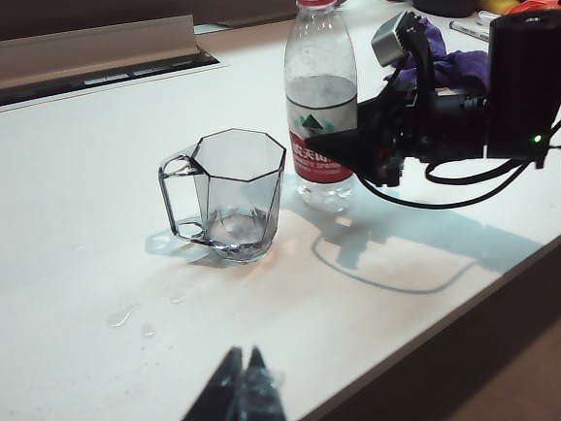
How long is a straight line from the fingertips to the mug? Measure in millimetres.
about 258 mm
What's the horizontal offset of the bottle from the tool tip in this view? Measure in millimetres.
right 35 mm
How far forward of the tool tip is the bottle, along the tool axis? Measure in millimetres.
about 304 mm
